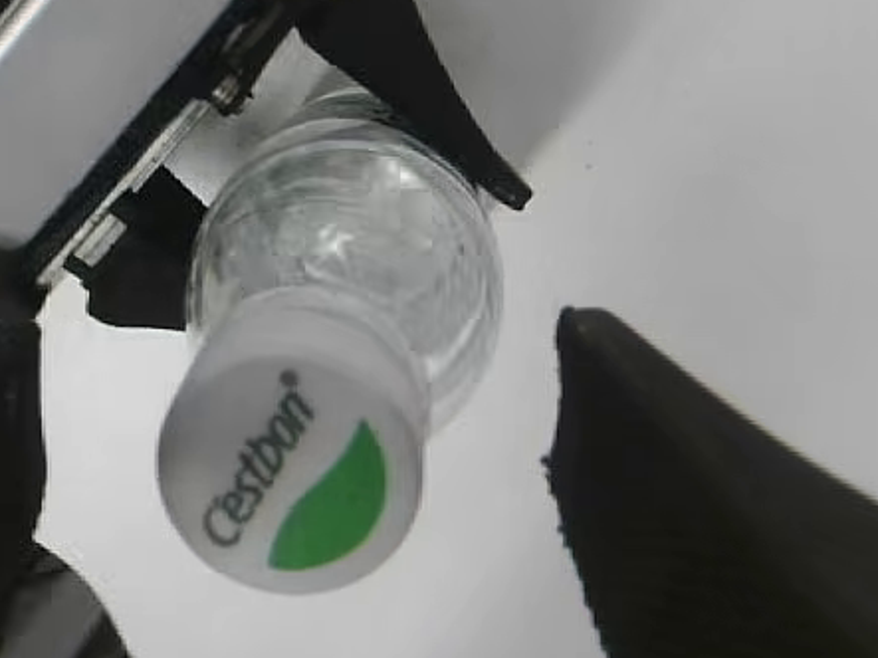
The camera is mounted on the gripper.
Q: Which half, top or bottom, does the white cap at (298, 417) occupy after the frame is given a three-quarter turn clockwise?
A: bottom
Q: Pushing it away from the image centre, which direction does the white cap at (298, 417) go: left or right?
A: left
